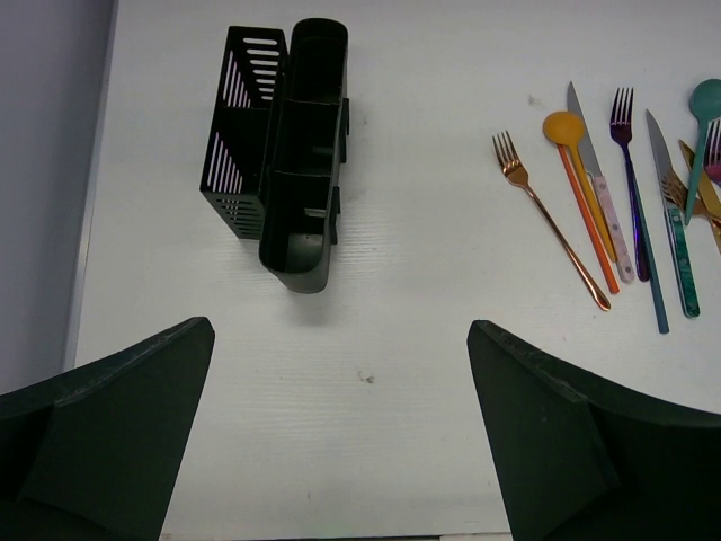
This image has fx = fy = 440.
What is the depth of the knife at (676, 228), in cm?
48.2
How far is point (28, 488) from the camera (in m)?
0.067
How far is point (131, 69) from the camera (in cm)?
49.6
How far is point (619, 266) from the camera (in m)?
0.444
